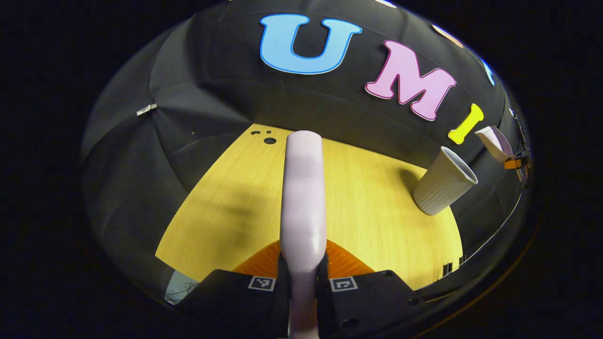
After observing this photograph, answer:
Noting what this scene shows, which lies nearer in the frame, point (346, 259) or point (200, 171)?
point (346, 259)

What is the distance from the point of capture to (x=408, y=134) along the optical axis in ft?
1.72

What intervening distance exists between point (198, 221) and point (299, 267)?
0.33 m

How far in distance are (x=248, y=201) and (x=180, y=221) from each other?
205mm

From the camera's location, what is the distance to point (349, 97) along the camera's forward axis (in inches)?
18.40

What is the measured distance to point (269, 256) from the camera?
3.86 inches

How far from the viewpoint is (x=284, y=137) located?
24.86 inches

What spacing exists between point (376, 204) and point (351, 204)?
0.10 meters

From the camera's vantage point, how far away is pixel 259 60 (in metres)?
0.37

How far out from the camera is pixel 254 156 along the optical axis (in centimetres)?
50.9

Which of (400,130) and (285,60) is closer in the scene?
(285,60)

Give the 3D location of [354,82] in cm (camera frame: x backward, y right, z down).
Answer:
(-40.9, 18.1, -34.9)

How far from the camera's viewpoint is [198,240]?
0.25 metres

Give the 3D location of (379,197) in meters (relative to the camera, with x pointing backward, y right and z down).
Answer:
(-0.463, 0.268, 0.097)

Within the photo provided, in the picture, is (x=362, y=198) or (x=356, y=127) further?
(x=356, y=127)

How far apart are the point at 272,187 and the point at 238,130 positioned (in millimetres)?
442

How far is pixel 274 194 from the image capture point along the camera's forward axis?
0.40 meters

